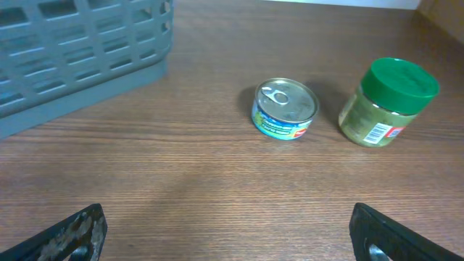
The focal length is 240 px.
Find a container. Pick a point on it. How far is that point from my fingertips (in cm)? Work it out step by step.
Where the fingertips would meet: at (229, 216), depth: about 9.5 cm
Container: at (396, 90), depth: about 22.5 cm
Ahead = object depth - fingertip depth = 22.5 - 9.5 = 13.0 cm
Right of the fingertips: about 16.2 cm
Down from the fingertips: about -7.3 cm
Total distance = sqrt(ahead^2 + right^2 + down^2) = sqrt(13.0^2 + 16.2^2 + (-7.3)^2) = 22.0 cm
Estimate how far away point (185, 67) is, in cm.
35.2
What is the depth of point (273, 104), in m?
0.27
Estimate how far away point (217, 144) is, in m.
0.27
